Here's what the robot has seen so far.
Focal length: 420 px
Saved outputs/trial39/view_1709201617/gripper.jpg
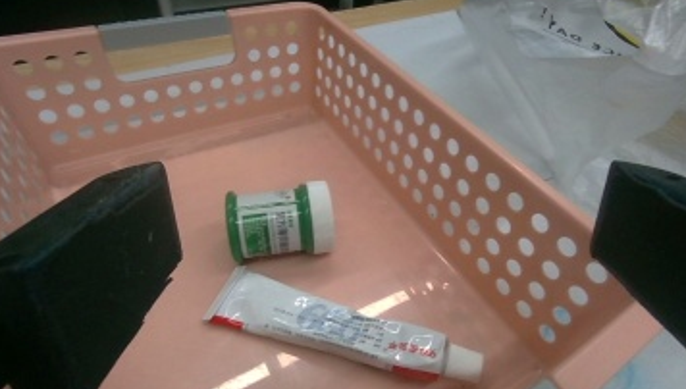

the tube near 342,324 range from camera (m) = 0.198
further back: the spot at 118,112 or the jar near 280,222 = spot at 118,112
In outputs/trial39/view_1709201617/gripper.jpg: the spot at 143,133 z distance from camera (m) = 0.305
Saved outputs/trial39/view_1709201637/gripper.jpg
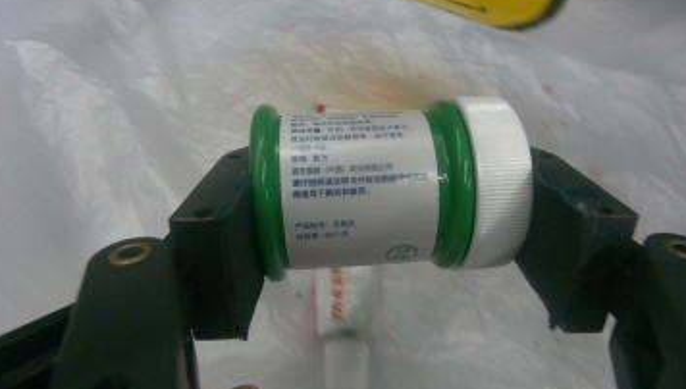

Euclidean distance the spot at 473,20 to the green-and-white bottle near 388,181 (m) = 0.214
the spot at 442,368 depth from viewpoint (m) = 0.152
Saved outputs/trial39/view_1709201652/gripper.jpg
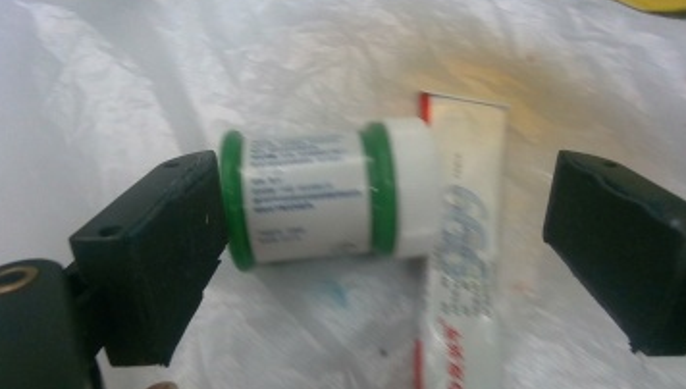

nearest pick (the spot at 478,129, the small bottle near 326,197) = small bottle near 326,197
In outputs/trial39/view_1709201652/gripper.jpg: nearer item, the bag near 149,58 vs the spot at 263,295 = spot at 263,295
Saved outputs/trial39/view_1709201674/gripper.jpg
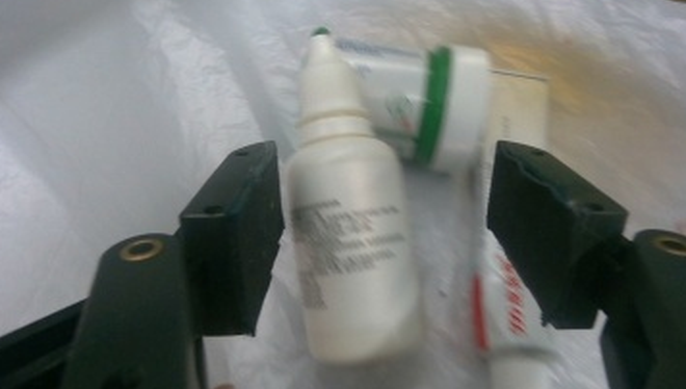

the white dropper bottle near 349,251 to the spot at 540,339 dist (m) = 0.055
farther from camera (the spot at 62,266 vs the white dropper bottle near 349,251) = spot at 62,266
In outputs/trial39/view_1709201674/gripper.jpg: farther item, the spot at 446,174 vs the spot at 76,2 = spot at 76,2
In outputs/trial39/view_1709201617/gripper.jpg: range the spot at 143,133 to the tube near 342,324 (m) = 0.205
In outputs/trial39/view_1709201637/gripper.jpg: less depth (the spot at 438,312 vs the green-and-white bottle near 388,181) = green-and-white bottle near 388,181
